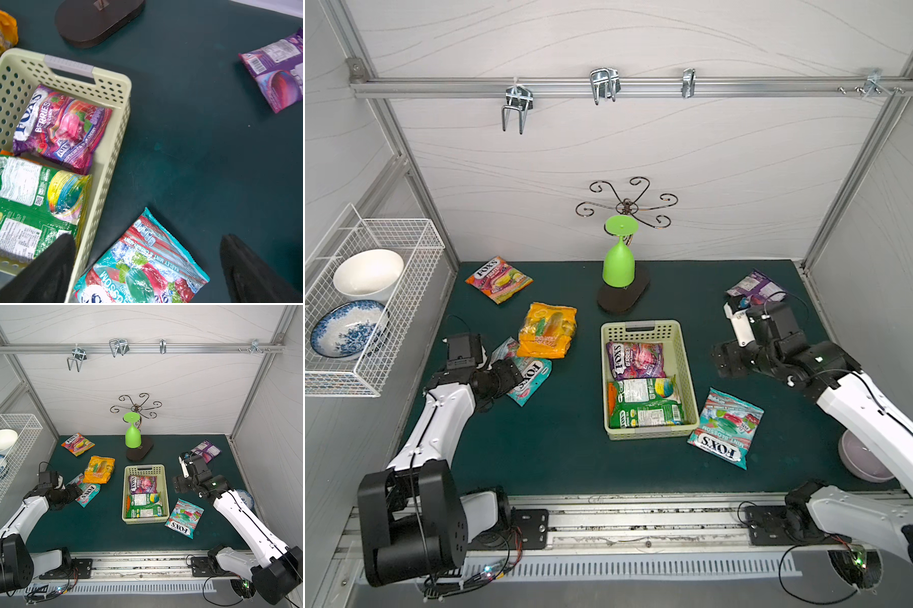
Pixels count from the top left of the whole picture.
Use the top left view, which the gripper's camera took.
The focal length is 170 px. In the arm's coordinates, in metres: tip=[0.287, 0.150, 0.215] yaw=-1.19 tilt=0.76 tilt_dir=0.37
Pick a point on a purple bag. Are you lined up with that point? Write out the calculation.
Purple bag: pixel (287, 70)
Spot straight below the gripper: (143, 218)
Offset right in the picture ≈ 0.286 m
Offset up in the picture ≈ 0.263 m
Picture right, in the arm's axes = (cos(yaw), sin(yaw)) = (cos(-1.19), sin(-1.19)) = (0.372, -0.928)
Picture up, in the arm's axes = (-sin(yaw), cos(yaw)) = (0.928, 0.372)
Move = offset right · picture right + offset up · picture up = 0.286 · (0.372, -0.928) + 0.263 · (0.928, 0.372) = (0.350, -0.168) m
Goal = tip + move = (0.287, 0.150) + (0.350, -0.168) = (0.637, -0.018) m
Distance to move = √(0.350² + (-0.168)²) = 0.388 m
Lined up (within 0.02 m)? 0.388 ≥ 0.02, so no
